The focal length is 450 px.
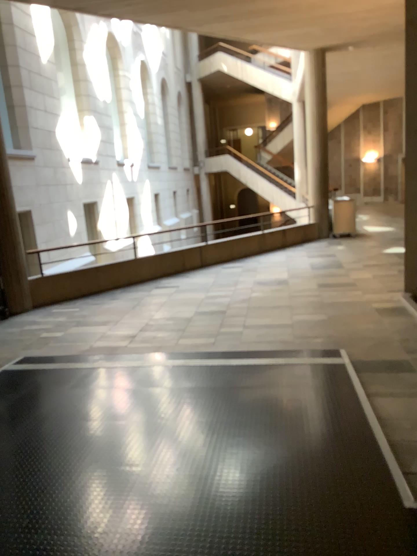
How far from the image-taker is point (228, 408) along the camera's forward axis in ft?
11.3

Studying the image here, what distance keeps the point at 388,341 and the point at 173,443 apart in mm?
2868

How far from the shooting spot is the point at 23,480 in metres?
2.70

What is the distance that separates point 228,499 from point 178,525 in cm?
31

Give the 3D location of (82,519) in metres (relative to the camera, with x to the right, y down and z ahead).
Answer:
(-0.63, 1.25, 2.30)

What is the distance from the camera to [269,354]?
4605mm

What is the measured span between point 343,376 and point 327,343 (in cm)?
84

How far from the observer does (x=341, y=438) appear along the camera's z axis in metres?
2.93

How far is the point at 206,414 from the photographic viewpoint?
3.35 m

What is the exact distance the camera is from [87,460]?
285 cm

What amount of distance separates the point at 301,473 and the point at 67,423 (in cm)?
178

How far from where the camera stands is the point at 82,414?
3506 millimetres

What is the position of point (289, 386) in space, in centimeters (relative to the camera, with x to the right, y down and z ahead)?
(68, 96, 381)

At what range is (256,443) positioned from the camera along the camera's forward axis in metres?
2.93

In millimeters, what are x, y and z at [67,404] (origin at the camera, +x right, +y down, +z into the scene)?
(-1142, 1076, 3693)

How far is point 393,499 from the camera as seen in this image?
233cm
